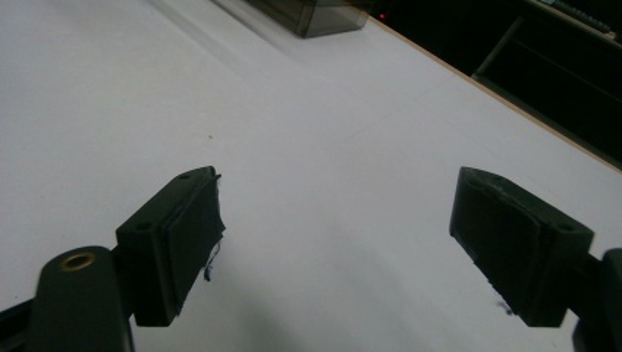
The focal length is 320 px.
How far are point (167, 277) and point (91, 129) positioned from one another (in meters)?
0.135

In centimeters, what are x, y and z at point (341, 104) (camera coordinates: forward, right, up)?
(26.9, 2.6, 6.0)

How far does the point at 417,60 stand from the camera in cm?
41.6

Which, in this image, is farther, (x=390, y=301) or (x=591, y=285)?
(x=390, y=301)

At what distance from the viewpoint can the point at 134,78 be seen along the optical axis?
20.4 centimetres

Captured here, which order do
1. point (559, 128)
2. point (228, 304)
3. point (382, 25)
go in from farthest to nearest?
point (559, 128), point (382, 25), point (228, 304)

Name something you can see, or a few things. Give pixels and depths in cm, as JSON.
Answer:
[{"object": "box", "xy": [316, 16], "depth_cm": 33.2}]

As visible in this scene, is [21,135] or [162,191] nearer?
[162,191]

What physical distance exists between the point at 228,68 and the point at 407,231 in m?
0.180

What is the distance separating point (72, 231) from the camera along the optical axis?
0.414 ft

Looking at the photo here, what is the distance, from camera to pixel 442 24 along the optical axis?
1543 millimetres

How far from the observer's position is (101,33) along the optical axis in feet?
0.743

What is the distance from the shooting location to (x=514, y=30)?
1.343m

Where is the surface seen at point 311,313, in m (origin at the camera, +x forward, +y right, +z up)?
(0.136, 0.001, -0.059)

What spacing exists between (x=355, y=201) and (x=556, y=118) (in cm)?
162.1

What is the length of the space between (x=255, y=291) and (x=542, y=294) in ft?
0.331

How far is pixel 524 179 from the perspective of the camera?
0.933ft

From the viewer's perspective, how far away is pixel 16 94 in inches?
6.47
